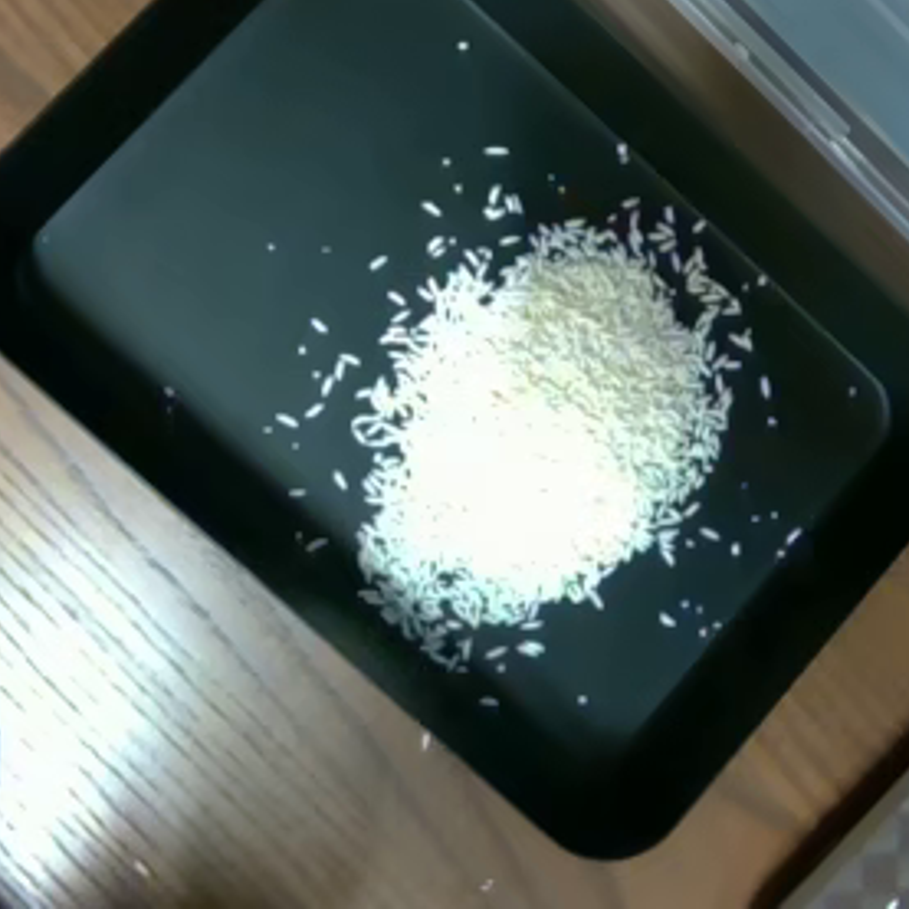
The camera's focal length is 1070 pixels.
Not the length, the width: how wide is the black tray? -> about 8.1 inches
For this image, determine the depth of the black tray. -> about 13.7 inches
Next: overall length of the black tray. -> about 11.6 inches
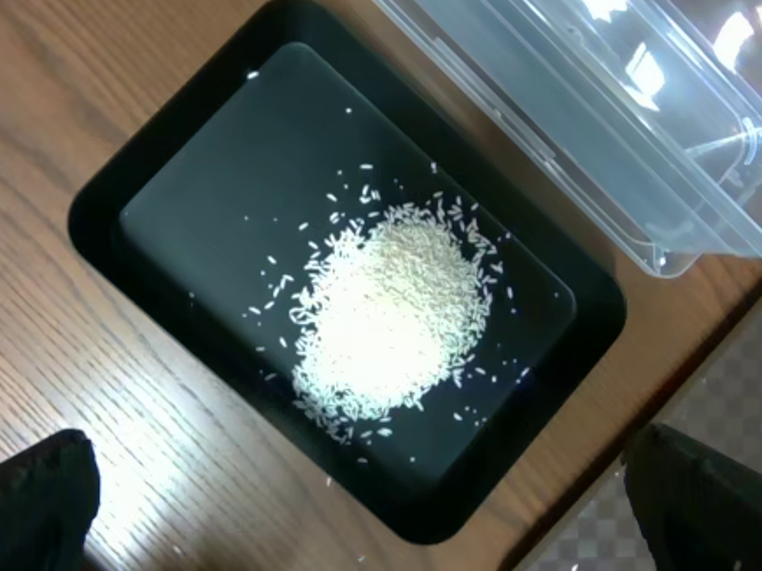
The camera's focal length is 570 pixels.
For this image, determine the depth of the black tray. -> about 13.7 inches
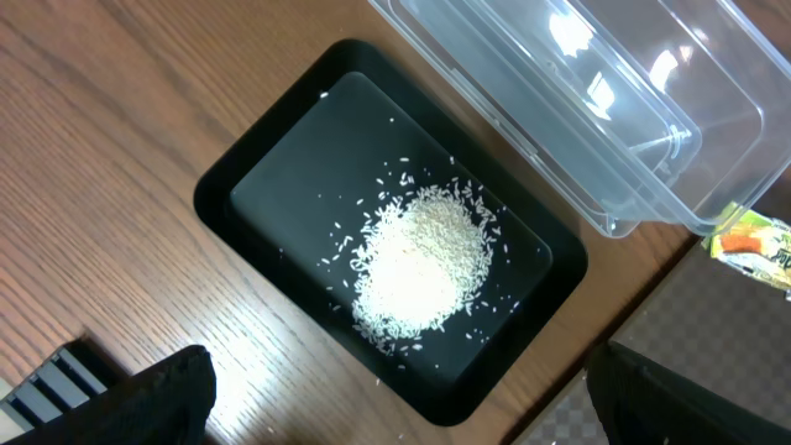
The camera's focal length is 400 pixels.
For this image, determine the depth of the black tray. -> about 13.7 inches
